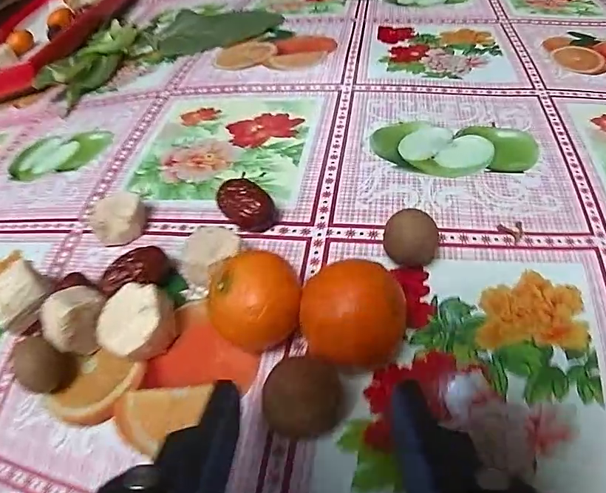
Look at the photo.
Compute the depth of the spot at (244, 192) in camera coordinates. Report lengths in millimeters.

160 millimeters.

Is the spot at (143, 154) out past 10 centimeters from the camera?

Yep.

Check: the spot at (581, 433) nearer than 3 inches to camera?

Nope.

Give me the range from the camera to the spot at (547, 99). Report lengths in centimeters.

20.3 centimeters.

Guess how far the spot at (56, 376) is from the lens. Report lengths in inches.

5.0 inches.

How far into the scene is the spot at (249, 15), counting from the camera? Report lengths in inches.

12.6 inches.

